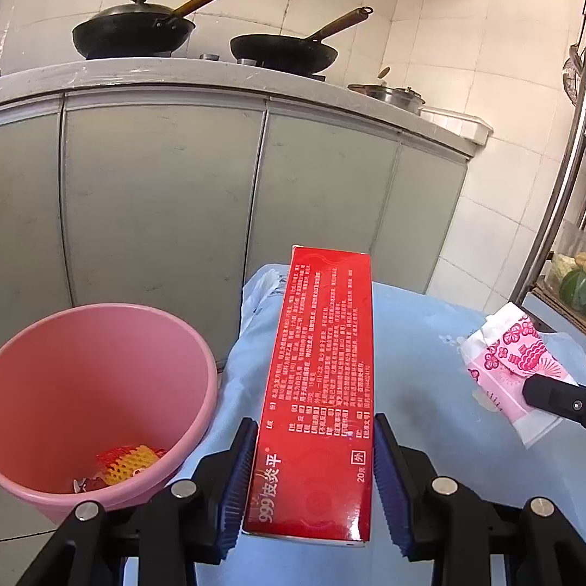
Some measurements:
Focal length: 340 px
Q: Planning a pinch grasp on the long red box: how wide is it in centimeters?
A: 3.9 centimeters.
